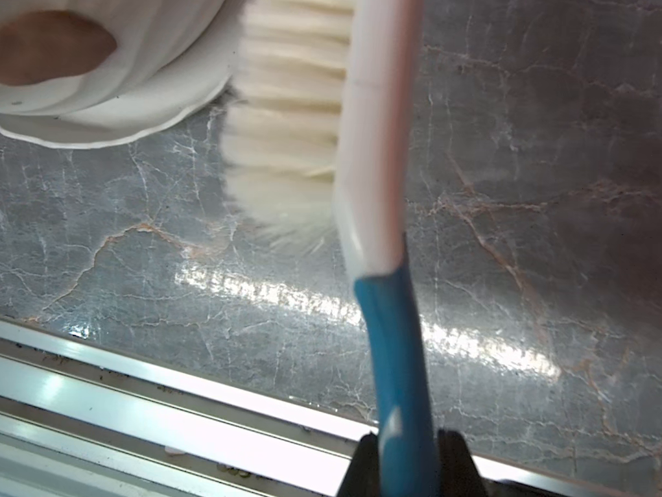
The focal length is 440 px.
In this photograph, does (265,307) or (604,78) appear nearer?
(604,78)

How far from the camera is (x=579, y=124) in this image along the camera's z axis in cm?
16.9

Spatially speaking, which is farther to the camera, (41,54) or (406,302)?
(41,54)

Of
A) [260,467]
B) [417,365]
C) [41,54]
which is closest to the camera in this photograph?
[417,365]

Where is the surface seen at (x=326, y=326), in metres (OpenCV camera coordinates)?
(0.000, 0.034, 0.215)

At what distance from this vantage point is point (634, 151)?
16.4cm

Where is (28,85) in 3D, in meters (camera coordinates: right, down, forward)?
(-0.093, -0.048, 0.152)

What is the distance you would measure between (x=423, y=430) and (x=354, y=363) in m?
0.147

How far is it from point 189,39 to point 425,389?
174 mm

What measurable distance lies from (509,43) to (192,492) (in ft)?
0.837

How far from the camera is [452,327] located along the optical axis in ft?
0.647

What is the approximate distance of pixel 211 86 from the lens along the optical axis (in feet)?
0.685

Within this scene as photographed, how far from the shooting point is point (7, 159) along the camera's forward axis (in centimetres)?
25.2

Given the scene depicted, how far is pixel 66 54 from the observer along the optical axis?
0.148 m

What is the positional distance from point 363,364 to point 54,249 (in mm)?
168

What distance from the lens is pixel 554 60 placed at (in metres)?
0.168

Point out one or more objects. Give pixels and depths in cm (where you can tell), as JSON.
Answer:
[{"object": "blue handle", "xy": [402, 366], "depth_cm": 6.8}, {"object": "bristles", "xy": [295, 32]}]

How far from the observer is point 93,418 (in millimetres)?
259
